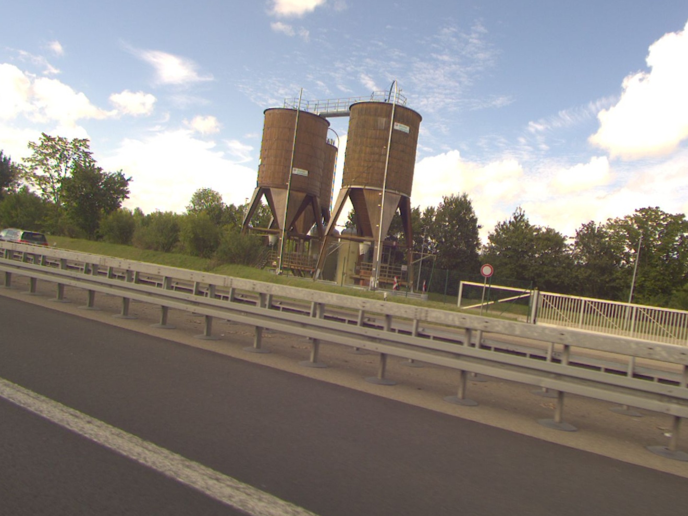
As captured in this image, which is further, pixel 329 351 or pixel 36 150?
pixel 36 150

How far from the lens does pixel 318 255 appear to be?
52.7 metres

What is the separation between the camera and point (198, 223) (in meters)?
40.0

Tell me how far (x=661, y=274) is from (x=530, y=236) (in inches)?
486

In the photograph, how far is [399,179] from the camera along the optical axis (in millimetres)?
43202

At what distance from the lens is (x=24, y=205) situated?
57.3m

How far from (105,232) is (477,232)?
1455 inches

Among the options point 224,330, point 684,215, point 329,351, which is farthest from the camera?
point 684,215

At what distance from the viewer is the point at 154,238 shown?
42599 millimetres

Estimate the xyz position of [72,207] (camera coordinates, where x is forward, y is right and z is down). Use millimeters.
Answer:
(48510, -23879, -4204)

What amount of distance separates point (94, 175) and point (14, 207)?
54.5 feet

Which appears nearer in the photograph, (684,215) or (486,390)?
(486,390)

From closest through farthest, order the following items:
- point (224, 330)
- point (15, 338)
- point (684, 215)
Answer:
point (15, 338) < point (224, 330) < point (684, 215)

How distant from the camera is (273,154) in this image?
49691 millimetres

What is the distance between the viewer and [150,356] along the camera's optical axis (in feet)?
25.2

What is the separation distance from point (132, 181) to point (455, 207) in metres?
32.9

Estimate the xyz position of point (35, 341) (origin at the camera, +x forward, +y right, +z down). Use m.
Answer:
(7.96, -4.47, 1.18)

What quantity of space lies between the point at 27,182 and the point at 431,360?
58.0m

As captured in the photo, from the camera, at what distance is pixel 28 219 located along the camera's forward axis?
180ft

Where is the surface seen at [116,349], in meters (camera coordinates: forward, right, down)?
(7.89, -3.32, 1.31)

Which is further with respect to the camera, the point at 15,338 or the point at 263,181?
the point at 263,181

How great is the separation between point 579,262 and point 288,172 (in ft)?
93.4

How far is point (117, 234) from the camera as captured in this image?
156 feet
